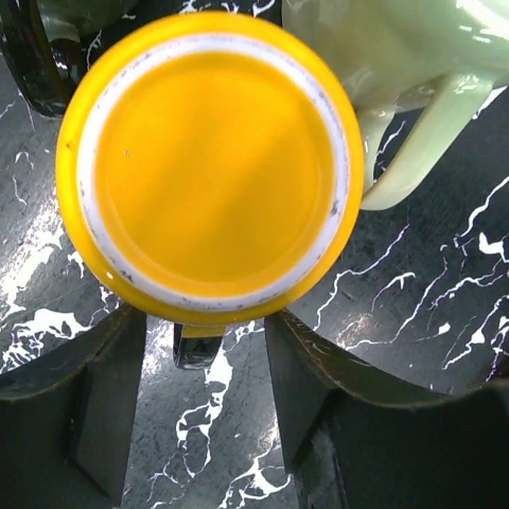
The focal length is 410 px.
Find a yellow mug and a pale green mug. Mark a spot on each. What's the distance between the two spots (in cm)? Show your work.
Yellow mug: at (210, 175), depth ≈ 10.2 cm
Pale green mug: at (401, 53), depth ≈ 11.6 cm
Gap in the image plane ≈ 6.6 cm
Depth gap = 11.6 - 10.2 = 1.4 cm
Distance = √(gap in the image plane² + depth gap²) = √(6.6² + 1.4²) = 6.7 cm
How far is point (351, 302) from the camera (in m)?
0.207
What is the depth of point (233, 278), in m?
0.107
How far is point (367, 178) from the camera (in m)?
0.179
